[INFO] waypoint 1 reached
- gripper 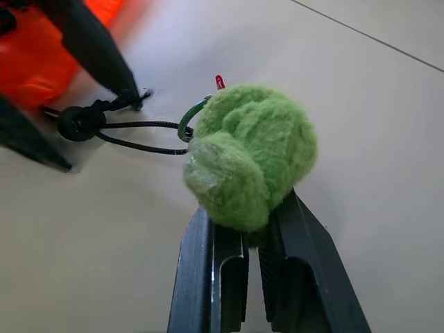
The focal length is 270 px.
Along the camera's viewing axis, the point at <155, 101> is 16.5 cm out.
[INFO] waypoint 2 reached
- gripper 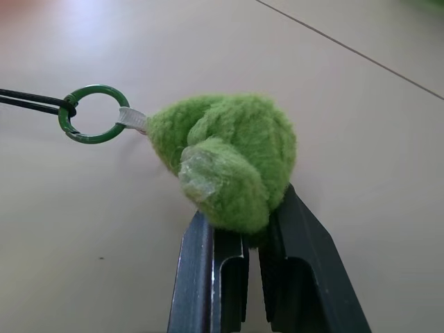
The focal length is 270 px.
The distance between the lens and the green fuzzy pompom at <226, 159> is 6.3 cm.
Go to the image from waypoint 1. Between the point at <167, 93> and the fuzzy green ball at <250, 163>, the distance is 12.2 cm.
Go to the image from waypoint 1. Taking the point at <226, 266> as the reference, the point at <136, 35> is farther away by 14.3 cm.
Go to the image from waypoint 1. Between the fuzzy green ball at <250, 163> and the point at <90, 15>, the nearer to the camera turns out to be the fuzzy green ball at <250, 163>.
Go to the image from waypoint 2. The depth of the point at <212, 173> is 6.2 cm.
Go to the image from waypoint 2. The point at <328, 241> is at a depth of 6.5 cm.
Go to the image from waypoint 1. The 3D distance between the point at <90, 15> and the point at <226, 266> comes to 13.5 cm.
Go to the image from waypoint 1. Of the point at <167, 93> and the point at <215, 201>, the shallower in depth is the point at <215, 201>.
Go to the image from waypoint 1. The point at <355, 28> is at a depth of 23.3 cm.
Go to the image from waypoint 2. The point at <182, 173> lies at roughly 6.6 cm from the camera.
